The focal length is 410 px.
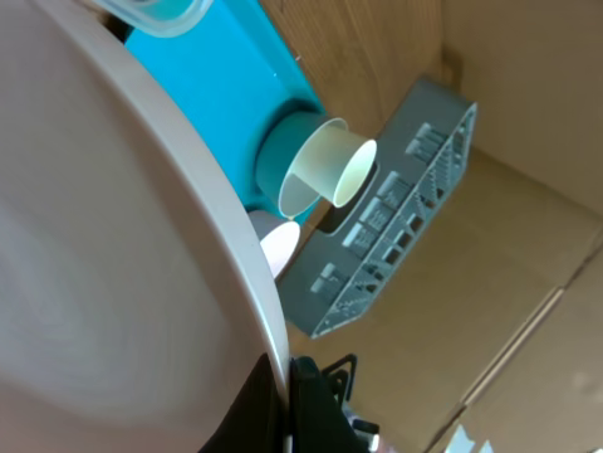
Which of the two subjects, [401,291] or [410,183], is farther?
[401,291]

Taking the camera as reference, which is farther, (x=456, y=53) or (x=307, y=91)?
(x=456, y=53)

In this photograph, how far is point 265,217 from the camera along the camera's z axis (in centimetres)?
46.0

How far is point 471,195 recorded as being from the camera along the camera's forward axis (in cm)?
110.4

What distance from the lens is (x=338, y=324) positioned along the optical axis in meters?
0.900

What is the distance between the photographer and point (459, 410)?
3.442 ft

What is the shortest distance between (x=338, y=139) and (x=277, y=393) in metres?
0.349

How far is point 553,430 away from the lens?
97.9 cm

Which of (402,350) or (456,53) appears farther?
(402,350)

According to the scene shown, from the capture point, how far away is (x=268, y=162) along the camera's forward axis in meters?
0.412

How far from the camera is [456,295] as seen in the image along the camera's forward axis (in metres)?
1.086

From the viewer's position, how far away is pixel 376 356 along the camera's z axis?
3.718 feet

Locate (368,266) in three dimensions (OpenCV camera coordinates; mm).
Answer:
(165, 97, 1011)

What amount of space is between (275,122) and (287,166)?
0.055 metres

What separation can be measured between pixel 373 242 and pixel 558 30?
1.242 ft

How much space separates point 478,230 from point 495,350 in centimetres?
30.5

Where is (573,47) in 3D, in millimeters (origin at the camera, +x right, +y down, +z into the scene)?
(338, -223, 516)

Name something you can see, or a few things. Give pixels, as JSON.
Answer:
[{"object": "white plate", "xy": [35, 253]}]
